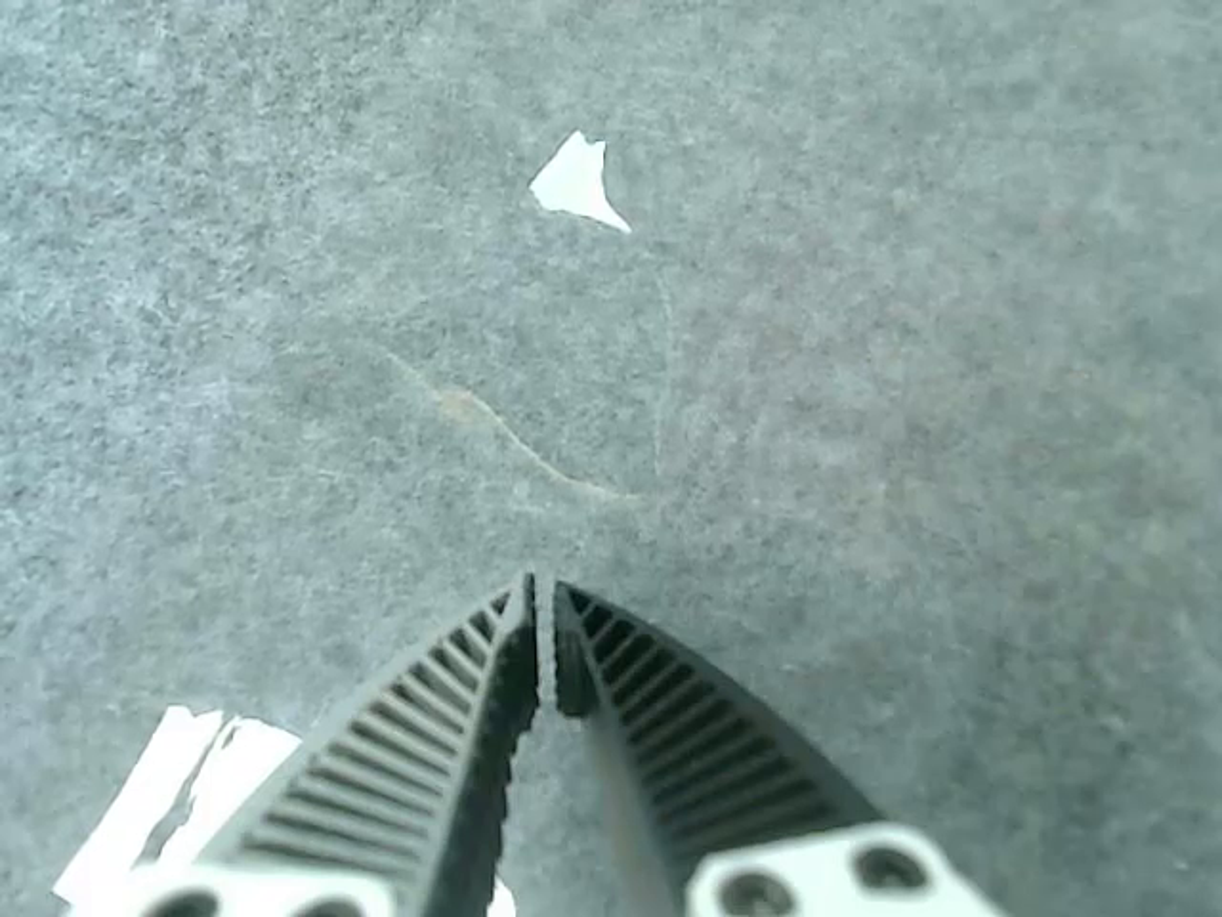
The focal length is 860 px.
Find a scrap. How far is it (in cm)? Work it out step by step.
Location: (575, 178)
Opposite edges: (578, 216), (599, 140)
Size in pixels = sqrt((599 - 578)^2 + (216 - 140)^2) = 79 px
Physical size: about 1.6 cm
Distance from the camera = focal length * physical size / size in pixels = 860 * 1.6 / 79 = 17.4 cm
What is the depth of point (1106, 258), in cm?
15.6
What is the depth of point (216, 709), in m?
0.143
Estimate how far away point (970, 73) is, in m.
0.165
